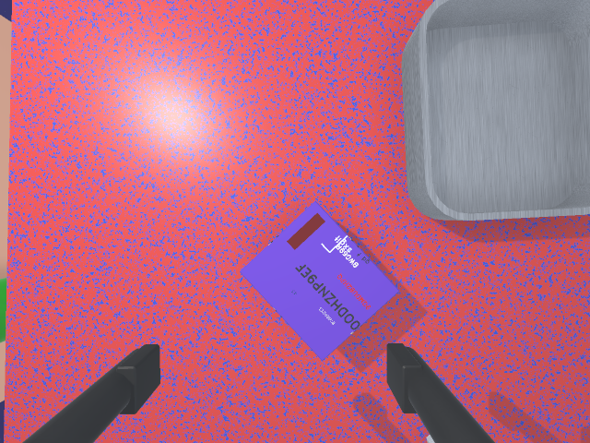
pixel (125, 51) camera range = 26.9 centimetres
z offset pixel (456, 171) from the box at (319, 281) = 4.8 centimetres
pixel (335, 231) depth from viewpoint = 20.8 centimetres
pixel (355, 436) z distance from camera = 26.7 centimetres
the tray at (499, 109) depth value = 25.4 centimetres
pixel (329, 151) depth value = 26.4 centimetres
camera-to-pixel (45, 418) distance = 27.8 centimetres
